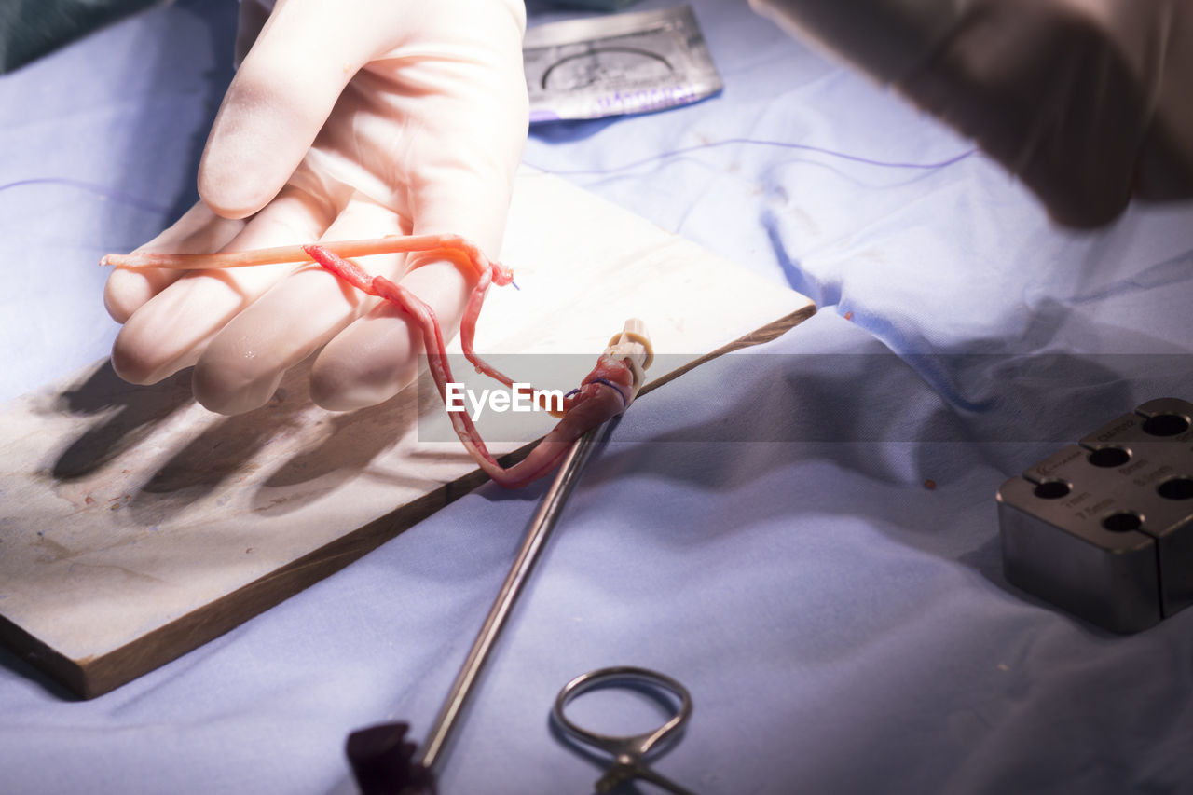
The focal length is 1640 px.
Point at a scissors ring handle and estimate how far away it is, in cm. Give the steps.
Pixel: (623, 677)
Edge pixels: (554, 708), (691, 709)
Apparent span = √((691 - 554)² + (709 - 708)²) = 137 px
True span ≈ 3.4 cm
Depth = focal length × true span / apparent span = 1640 × 3.4 / 137 = 40.7 cm
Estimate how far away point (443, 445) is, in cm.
51.1
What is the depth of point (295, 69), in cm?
49.5
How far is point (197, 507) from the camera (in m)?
0.49
